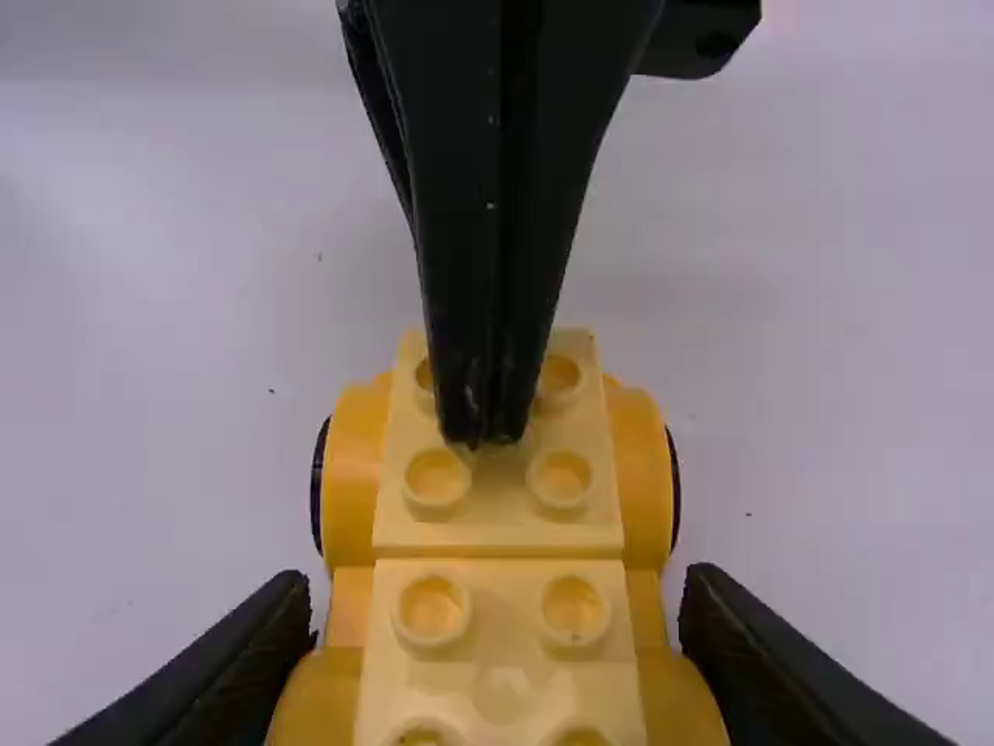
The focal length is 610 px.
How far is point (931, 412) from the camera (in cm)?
14.2
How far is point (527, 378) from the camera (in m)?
0.072
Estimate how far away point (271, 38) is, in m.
0.265
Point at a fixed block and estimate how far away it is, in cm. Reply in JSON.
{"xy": [491, 651], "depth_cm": 6.8}
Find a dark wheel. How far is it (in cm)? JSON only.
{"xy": [316, 524], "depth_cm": 9.6}
